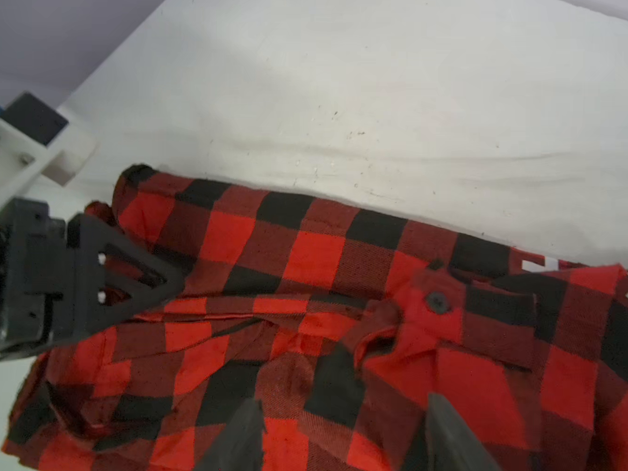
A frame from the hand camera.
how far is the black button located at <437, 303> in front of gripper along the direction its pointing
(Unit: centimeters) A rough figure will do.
Approximately 8 centimeters.
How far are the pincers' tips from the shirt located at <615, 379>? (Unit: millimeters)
Estimated at 175 millimeters.
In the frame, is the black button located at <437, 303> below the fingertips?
No.
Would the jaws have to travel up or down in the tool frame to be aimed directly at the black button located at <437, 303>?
It's down.
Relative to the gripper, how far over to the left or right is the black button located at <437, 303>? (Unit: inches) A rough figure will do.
Looks like 2 inches right.
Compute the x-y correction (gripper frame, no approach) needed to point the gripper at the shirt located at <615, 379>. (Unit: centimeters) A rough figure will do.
Shift 15 centimeters right and 6 centimeters down.
